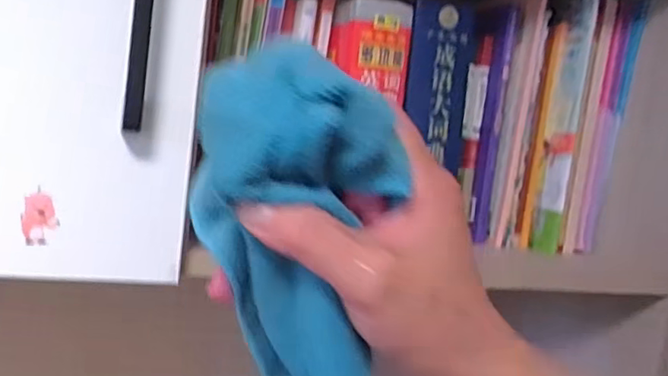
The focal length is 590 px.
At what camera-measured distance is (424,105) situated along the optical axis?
0.557 m

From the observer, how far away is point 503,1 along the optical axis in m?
0.612

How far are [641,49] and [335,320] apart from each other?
0.523 m

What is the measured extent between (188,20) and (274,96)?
0.586 ft

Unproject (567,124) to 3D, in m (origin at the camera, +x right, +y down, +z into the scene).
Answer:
(0.223, -0.062, 0.612)

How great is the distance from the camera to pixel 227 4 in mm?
476

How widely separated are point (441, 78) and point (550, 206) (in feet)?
0.585

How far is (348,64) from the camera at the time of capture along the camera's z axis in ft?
1.739

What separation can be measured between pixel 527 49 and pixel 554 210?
0.530 feet

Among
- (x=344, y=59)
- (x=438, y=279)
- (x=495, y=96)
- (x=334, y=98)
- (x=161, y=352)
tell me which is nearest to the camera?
(x=334, y=98)

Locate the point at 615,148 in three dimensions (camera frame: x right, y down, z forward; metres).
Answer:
(0.277, -0.039, 0.637)

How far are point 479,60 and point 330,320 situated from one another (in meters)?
0.450

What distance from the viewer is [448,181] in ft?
0.802

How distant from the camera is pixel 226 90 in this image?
22.6cm

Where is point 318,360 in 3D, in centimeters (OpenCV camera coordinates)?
(-0.7, 7.3, 24.9)

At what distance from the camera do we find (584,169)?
0.646 m

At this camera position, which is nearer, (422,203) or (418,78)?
(422,203)

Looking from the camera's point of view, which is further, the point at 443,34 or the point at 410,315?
the point at 443,34

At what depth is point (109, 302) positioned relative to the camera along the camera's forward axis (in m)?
0.671

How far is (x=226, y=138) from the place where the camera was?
224 mm

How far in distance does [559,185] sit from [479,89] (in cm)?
12.3

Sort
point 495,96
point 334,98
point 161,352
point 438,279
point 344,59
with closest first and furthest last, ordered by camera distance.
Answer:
1. point 334,98
2. point 438,279
3. point 344,59
4. point 495,96
5. point 161,352

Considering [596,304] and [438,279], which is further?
[596,304]
